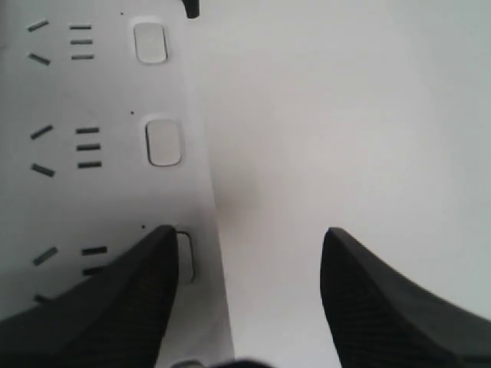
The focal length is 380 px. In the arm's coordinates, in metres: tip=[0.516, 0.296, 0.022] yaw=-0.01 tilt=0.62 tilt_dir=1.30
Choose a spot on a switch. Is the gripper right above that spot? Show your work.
Switch: pixel (185, 257)
Spot straight below the gripper: (230, 271)
Error right in the picture: about -0.020 m
Error up in the picture: about 0.006 m
Picture right, in the arm's axes = (cos(yaw), sin(yaw)) = (cos(-0.01), sin(-0.01)) = (1.000, -0.010)
Picture up, in the arm's axes = (-sin(yaw), cos(yaw)) = (0.010, 1.000)
Move = error right * picture right + error up * picture up = -0.020 * (1.000, -0.010) + 0.006 * (0.010, 1.000) = (-0.020, 0.006) m
New position = tip + move = (0.516, 0.296) + (-0.020, 0.006) = (0.496, 0.302) m
Length of the move = sqrt((-0.020)^2 + 0.006^2) = 0.021 m
Lined up (within 0.02 m)? 0.021 >= 0.02, so no
